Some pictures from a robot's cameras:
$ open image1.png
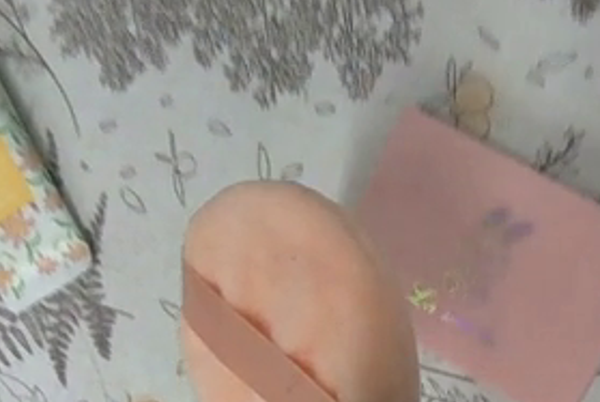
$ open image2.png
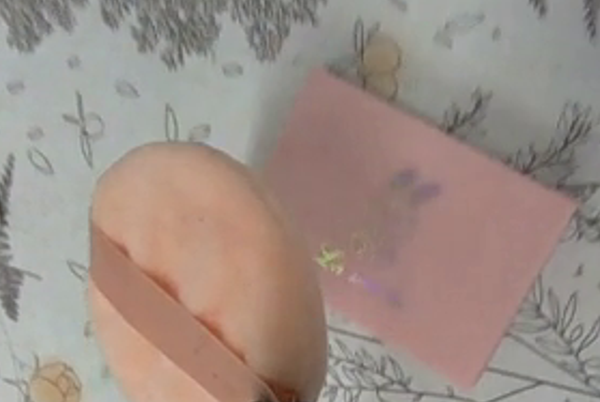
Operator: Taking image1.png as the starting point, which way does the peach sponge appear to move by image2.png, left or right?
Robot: left
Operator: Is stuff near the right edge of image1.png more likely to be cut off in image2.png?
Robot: no
